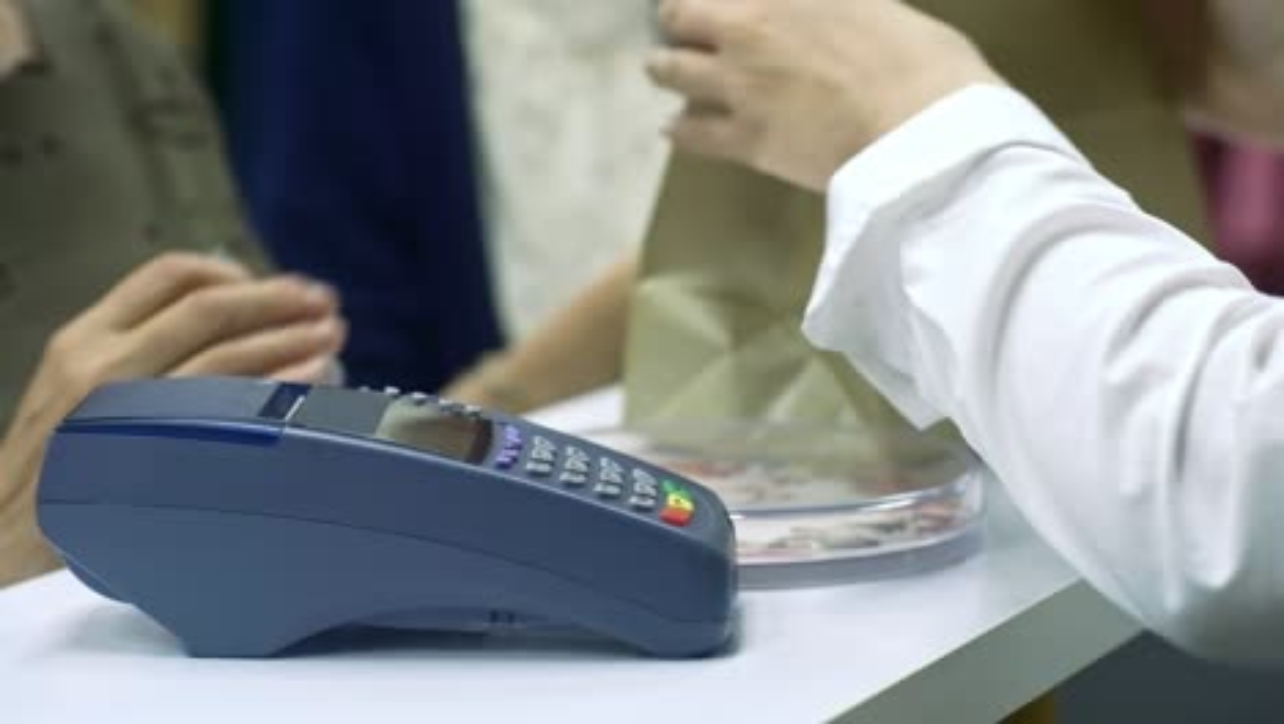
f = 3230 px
Prompt: Next, the distance between the terminal display screen @ (434,431) and point (1161,64). Report lengths in inches. Leave out the unit.
Response: 14.8

Prompt: Give me the direct distance from the card payment terminal @ (374,516) to the shirt cuff @ (890,223). Report lengths in inches. Leave out the unit.
Response: 6.9

Prompt: dist point (511,500) to point (1090,119)? Report lengths in inches. Leave out the unit.
Response: 13.6

Prompt: What is the distance between the camera and the shirt cuff? Report lengths in inches. Leave out the unit.
Response: 37.4

